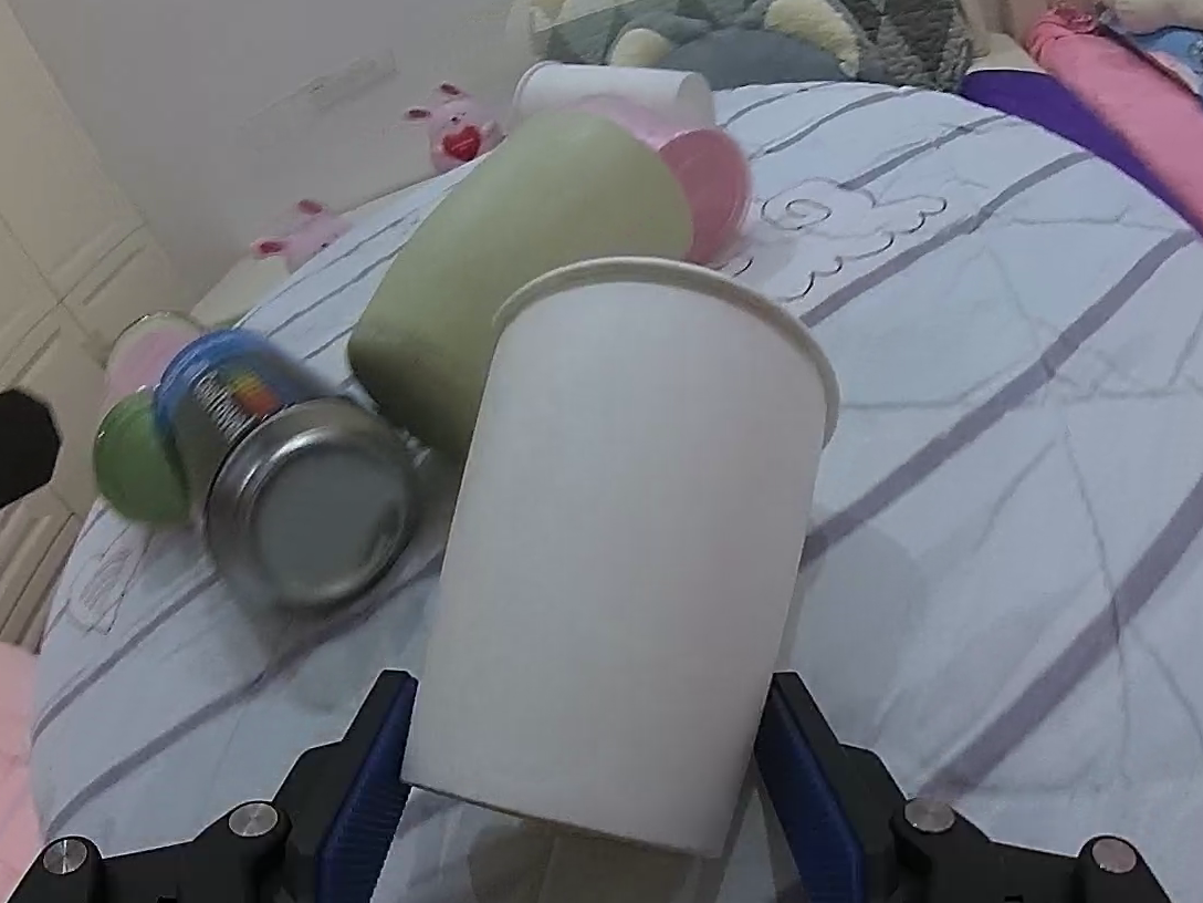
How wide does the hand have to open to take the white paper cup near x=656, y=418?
55 mm
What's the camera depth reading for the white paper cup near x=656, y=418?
99 mm
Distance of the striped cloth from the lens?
108 mm
